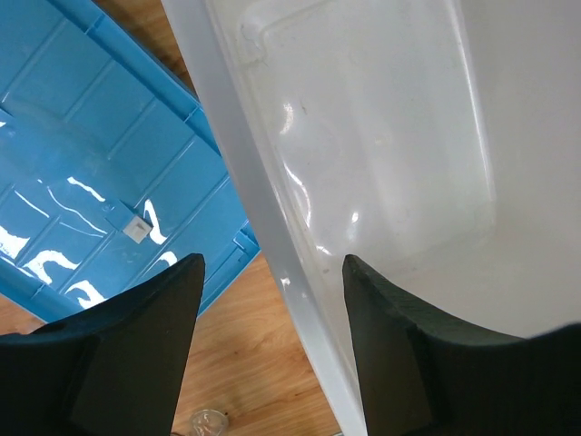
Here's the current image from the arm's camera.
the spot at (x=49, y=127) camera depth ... 0.280 meters
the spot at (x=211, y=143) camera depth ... 0.299 meters
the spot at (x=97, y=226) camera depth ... 0.306 meters
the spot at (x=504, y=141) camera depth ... 0.309 meters
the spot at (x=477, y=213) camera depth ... 0.349 meters
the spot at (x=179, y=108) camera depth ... 0.288 meters
